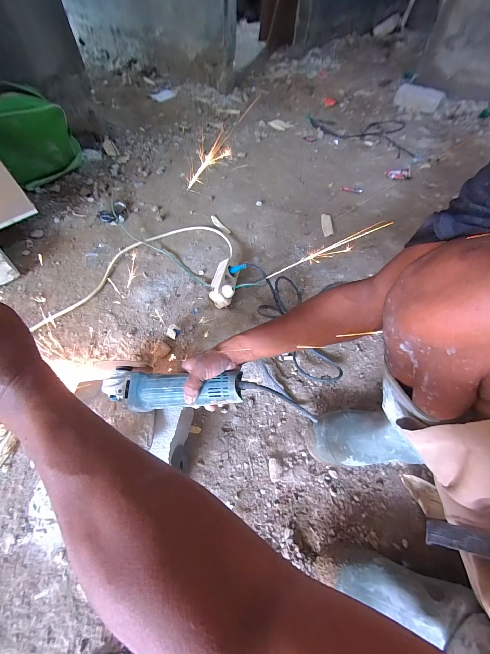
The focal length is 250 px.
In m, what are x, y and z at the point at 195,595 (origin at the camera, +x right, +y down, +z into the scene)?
(-0.026, 0.140, 0.131)

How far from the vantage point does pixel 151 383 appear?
1.390 feet

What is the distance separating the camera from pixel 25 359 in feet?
0.72

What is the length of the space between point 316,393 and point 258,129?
145.4 centimetres

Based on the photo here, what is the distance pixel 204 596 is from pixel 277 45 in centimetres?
285.2

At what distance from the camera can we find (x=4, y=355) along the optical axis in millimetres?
210

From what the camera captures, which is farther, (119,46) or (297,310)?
(119,46)

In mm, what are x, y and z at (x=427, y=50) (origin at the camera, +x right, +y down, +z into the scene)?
(931, -1407, 1282)

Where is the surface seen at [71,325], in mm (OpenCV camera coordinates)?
(-452, -4, 653)

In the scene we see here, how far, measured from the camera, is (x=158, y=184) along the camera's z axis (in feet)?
3.38

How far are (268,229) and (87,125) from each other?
36.78 inches

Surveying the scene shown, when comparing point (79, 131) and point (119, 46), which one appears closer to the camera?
point (79, 131)

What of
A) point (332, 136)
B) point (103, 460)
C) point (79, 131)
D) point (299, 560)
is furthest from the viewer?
point (332, 136)

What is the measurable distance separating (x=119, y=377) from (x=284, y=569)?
1.244 feet

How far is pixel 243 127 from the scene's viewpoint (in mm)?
1395

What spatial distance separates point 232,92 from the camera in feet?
4.98

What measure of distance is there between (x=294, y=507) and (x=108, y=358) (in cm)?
51.6

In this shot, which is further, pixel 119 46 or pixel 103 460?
pixel 119 46

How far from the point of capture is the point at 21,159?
0.83 metres

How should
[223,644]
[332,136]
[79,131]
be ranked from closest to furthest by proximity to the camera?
[223,644], [79,131], [332,136]

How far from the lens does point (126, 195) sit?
38.89 inches

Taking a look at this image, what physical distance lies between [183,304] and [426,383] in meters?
0.59

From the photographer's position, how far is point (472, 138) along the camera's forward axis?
1.25m
